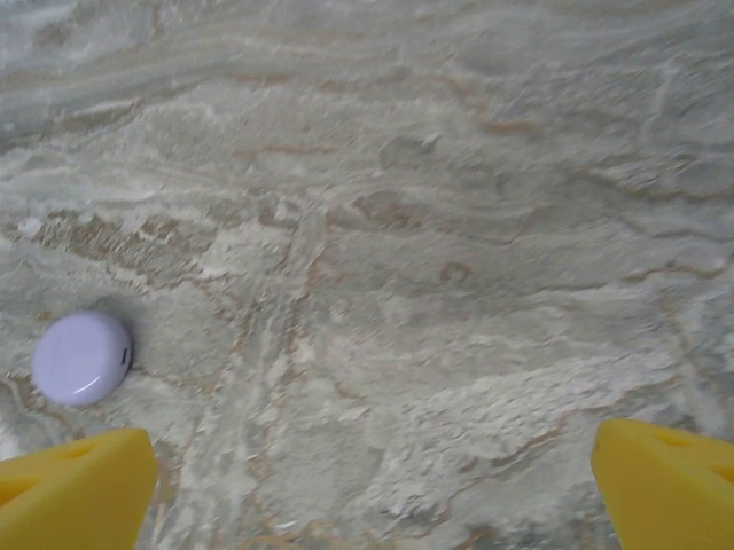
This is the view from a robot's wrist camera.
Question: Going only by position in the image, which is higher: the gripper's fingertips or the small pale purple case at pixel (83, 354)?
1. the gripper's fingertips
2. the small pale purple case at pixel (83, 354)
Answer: 2

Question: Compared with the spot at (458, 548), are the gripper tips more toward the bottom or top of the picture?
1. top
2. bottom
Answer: 1

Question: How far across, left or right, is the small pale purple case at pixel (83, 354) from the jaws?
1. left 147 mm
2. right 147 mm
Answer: 1

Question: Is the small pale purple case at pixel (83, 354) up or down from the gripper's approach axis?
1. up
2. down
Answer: 2

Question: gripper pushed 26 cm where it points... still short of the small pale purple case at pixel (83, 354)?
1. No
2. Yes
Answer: 1

